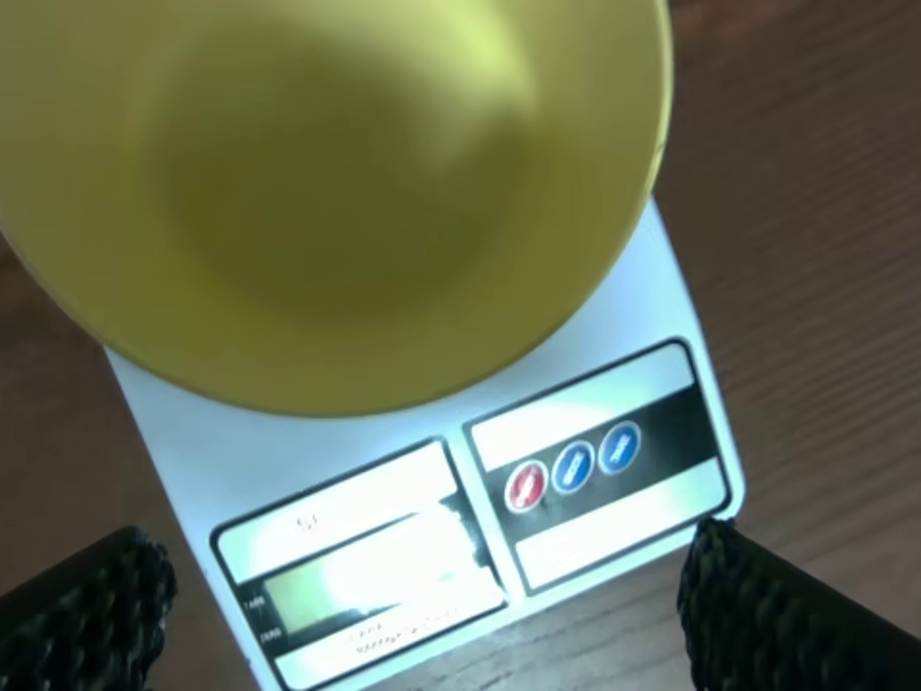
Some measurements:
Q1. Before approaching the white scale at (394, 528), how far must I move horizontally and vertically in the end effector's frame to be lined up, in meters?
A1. In gripper coordinates, pointing the fingers straight at the white scale at (394, 528) calls for a shift of 0.009 m left and 0.047 m down.

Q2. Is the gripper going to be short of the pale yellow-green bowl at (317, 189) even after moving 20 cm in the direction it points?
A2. no

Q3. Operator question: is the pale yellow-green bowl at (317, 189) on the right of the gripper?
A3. no

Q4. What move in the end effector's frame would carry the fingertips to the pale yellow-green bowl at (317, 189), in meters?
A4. You'd move 0.026 m left, 0.041 m up and 0.076 m forward.

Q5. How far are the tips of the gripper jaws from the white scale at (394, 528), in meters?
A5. 0.077 m from the fingertips.

